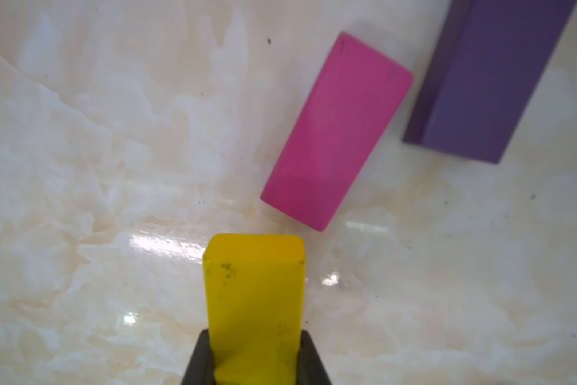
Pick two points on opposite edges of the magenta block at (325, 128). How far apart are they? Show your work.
Real span ≈ 2.9 cm
Endpoints: (300, 114), (370, 154)
Span in pixels = √((370 − 300)² + (154 − 114)²) = 81 px
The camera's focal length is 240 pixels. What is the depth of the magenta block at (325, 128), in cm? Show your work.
Distance from the camera = focal length × real span ÷ span in pixels = 240 × 2.9 ÷ 81 = 8.6 cm
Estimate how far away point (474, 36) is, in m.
0.076
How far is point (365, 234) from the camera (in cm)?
11.2
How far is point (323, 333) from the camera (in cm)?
12.8
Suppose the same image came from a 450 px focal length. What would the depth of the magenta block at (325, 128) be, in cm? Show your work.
Distance from the camera = focal length × real span ÷ span in pixels = 450 × 2.9 ÷ 81 = 16.1 cm
